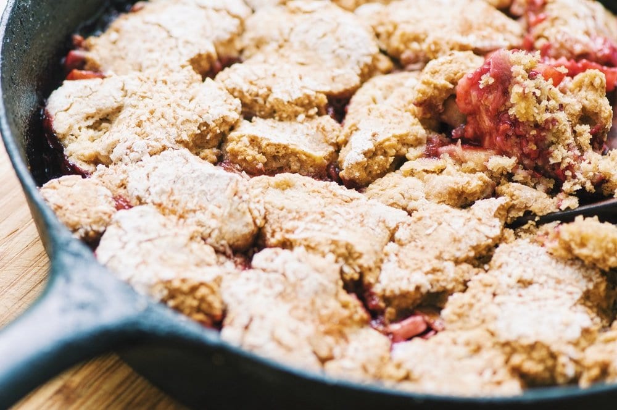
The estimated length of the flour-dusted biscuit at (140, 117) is 7.0 cm.
